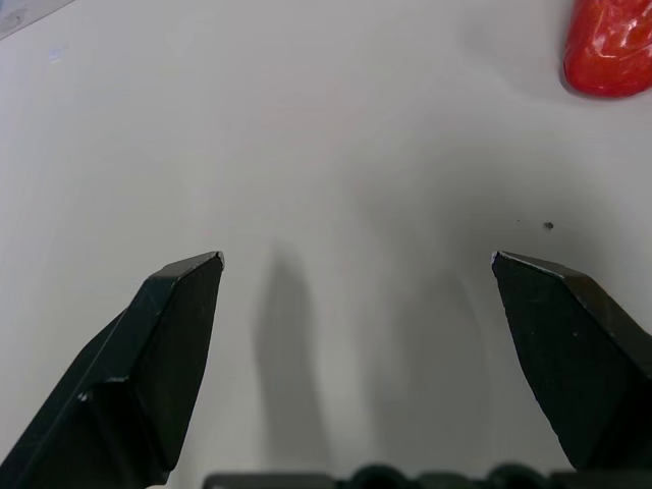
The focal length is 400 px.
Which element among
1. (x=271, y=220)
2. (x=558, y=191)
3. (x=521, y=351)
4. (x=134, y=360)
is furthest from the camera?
(x=271, y=220)

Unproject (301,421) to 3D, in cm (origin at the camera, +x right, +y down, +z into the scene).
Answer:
(-0.7, 5.1, 11.6)

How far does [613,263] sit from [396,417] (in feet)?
0.23

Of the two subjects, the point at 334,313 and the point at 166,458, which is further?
the point at 334,313

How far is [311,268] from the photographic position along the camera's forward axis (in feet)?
0.45

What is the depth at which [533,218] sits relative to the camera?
0.12 m

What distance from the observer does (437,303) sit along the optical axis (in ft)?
0.38

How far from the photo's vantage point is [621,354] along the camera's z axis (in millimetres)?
61

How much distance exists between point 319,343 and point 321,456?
0.03 m

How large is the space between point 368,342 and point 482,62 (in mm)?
111

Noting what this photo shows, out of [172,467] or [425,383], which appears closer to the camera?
[172,467]

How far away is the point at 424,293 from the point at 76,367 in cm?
8.8

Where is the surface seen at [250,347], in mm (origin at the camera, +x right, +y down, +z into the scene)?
(-25, 33, 130)

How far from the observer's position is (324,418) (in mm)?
115

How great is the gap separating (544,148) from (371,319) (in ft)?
0.26

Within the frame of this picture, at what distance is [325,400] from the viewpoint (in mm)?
117

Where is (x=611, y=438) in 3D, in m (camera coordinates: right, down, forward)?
(0.046, 0.031, 0.063)

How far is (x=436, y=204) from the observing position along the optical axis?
12.9 cm

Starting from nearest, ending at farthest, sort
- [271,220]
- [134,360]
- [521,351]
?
[134,360], [521,351], [271,220]

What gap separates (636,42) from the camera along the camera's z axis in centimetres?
12.5

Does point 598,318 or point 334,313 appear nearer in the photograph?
point 598,318

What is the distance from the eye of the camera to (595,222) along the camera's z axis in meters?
0.11

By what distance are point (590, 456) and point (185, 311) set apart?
0.248 ft
